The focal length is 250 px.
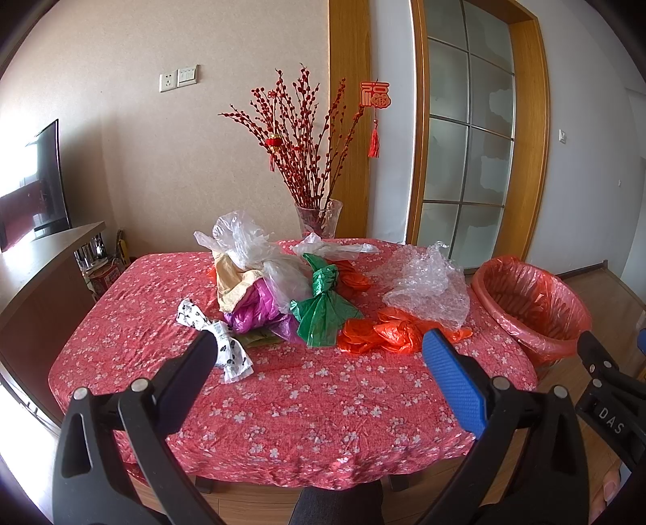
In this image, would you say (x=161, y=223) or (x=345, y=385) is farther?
(x=161, y=223)

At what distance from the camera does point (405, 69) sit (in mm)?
742

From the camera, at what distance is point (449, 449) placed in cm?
16.5

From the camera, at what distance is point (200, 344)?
8.9 centimetres

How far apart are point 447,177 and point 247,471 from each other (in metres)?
1.578

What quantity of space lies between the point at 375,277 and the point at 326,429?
0.277 metres

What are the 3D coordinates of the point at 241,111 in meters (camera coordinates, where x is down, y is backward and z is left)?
(-0.571, -0.771, 0.299)

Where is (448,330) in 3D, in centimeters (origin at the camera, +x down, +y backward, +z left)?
(8.4, -27.6, -16.0)

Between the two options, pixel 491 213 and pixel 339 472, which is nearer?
pixel 339 472

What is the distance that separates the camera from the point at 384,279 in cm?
41.6

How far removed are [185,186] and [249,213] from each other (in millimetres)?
303

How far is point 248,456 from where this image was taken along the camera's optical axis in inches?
6.53

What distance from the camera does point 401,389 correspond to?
0.758ft

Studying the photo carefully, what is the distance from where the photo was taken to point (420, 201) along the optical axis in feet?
3.364

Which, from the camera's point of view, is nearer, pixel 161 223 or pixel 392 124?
pixel 392 124

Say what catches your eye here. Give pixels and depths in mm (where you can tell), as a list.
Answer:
- red flowered cloth (315, 408): 215 mm
- white patterned wrapper (218, 339)
- green knotted bag (323, 307): 290 mm
- dark sideboard (36, 283)
- orange bag (388, 333): 274 mm

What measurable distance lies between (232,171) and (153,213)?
426 mm

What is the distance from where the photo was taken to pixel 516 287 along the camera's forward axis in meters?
0.452
